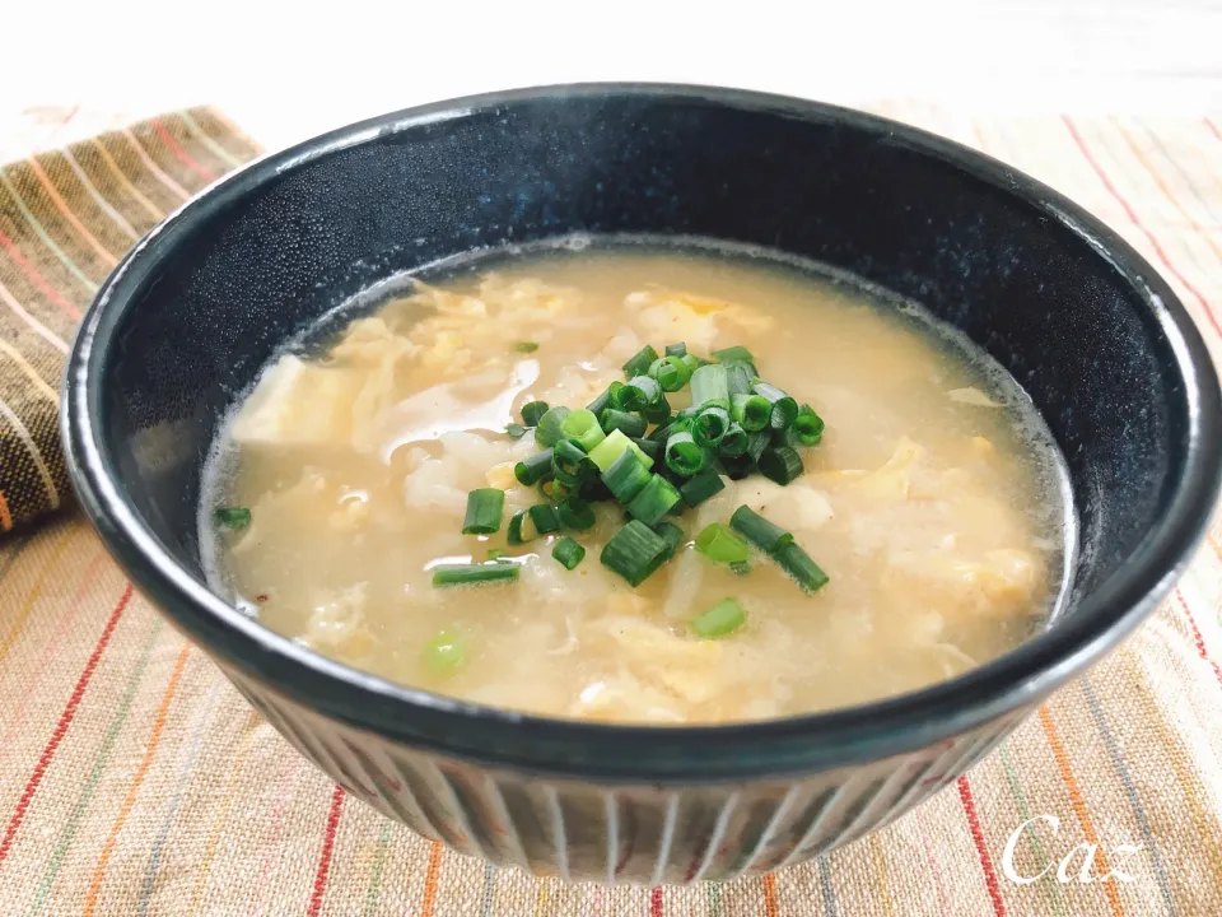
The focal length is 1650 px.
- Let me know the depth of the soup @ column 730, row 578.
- 20.7 centimeters
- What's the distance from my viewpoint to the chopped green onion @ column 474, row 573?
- 20.5 centimeters
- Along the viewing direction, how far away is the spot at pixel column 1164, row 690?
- 22.4 centimeters
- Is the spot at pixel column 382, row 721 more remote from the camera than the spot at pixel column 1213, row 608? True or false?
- false
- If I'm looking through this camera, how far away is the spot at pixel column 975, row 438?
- 23.4 centimeters
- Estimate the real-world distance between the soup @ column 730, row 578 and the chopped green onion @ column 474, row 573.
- 3.2 centimeters
